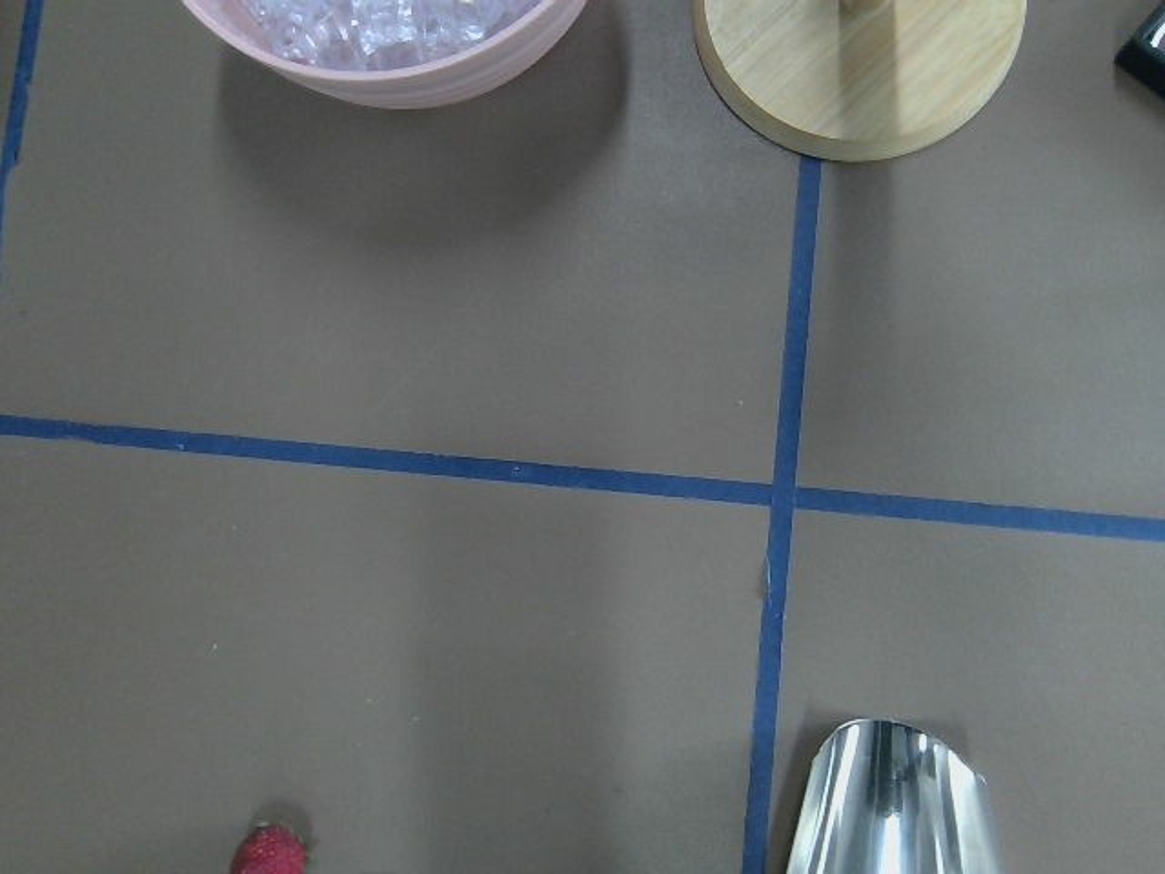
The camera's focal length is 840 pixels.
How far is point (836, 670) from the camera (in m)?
0.381
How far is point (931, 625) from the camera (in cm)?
38.0
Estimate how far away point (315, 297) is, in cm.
41.4
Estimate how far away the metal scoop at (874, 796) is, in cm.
37.0
